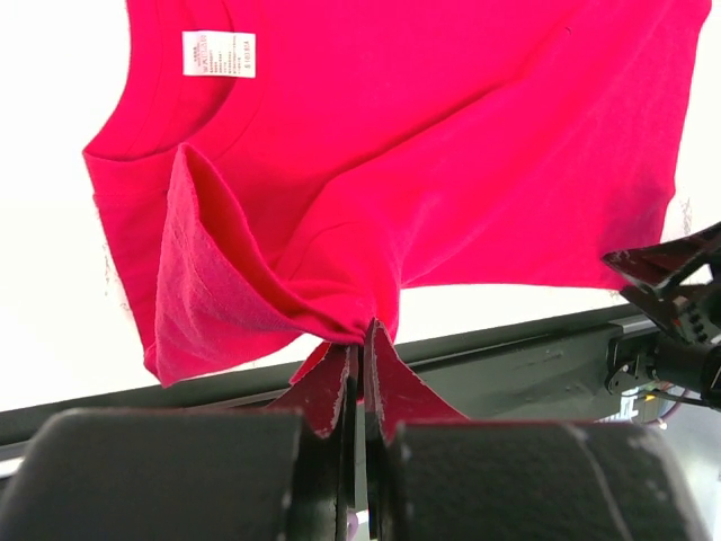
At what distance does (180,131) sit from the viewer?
259mm

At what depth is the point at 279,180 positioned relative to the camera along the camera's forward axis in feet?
0.97

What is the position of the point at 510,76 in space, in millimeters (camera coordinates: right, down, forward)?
(122, -166, 370)

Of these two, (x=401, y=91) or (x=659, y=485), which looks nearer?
(x=659, y=485)

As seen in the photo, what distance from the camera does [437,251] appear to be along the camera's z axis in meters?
0.36

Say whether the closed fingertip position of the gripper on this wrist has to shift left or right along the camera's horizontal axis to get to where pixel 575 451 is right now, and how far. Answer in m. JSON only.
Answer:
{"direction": "right", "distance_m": 0.017}

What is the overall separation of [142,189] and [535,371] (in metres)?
0.40

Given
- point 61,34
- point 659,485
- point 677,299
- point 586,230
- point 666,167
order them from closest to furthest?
point 659,485 < point 61,34 < point 677,299 < point 586,230 < point 666,167

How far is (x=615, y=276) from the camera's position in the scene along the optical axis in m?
0.49

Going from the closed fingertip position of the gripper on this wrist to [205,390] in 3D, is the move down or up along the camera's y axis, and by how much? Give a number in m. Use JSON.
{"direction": "down", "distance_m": 0.063}

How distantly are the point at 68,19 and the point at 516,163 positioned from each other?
33.2 cm

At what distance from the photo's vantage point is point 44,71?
0.23 metres

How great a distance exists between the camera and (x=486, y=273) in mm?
403

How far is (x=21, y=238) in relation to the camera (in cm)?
23.9

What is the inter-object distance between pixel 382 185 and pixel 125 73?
6.85 inches

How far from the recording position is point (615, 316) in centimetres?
52.0

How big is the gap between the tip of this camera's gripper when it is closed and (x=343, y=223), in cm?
16.1

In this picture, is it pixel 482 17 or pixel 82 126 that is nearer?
pixel 82 126

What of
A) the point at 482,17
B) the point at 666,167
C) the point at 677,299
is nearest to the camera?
the point at 482,17

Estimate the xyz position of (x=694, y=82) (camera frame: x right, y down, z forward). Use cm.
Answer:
(38.1, -22.1, 50.8)

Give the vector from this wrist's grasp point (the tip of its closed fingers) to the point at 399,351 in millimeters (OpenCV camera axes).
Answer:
(29, 48, 227)

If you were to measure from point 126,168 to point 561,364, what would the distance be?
17.62 inches

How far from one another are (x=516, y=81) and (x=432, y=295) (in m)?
0.20

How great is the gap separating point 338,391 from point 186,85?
0.780 ft

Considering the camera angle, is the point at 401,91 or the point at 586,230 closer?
the point at 401,91

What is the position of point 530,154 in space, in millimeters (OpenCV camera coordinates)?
(146, -105, 393)

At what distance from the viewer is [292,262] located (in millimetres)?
284
